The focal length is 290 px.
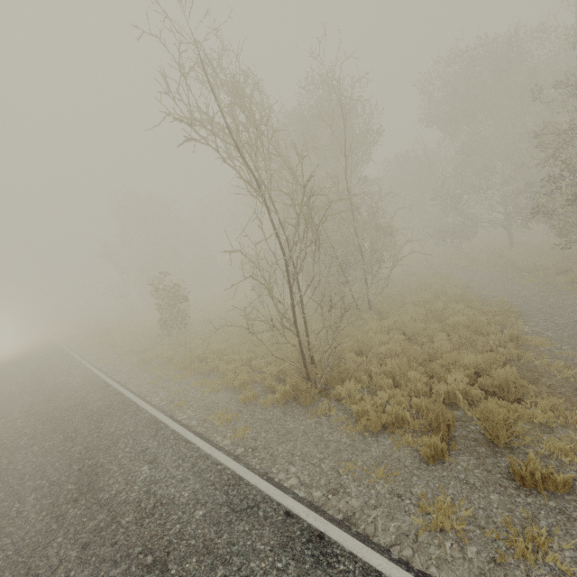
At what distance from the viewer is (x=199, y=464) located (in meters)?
5.43

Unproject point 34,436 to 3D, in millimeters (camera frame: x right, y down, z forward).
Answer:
(-6697, 3914, 7613)

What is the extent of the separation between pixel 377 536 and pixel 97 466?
5.50 metres

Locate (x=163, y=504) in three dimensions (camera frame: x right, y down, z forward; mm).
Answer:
(-1995, 3450, 4609)

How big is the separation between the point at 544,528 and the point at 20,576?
6.55 meters

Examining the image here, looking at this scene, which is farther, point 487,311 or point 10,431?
point 487,311

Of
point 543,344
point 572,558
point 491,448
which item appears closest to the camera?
point 572,558

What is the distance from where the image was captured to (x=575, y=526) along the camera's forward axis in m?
3.39

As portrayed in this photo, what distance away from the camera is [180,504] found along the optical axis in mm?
4551

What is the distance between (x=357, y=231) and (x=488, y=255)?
1512 centimetres

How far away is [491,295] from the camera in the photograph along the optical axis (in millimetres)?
13719

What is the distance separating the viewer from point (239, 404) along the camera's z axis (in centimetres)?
777

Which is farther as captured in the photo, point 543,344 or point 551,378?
point 543,344

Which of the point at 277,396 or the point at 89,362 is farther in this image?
the point at 89,362

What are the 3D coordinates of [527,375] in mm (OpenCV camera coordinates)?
(5678, 2064, 6844)

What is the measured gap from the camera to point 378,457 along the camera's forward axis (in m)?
5.00

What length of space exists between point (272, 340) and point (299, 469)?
7.72 meters

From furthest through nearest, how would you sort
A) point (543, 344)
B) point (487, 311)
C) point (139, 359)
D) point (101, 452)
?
point (139, 359)
point (487, 311)
point (543, 344)
point (101, 452)

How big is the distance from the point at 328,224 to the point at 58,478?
15.7m

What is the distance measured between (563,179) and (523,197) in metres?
9.21

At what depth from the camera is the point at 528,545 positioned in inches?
125

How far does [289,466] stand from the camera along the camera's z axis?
5.18 metres

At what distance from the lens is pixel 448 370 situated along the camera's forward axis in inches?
301
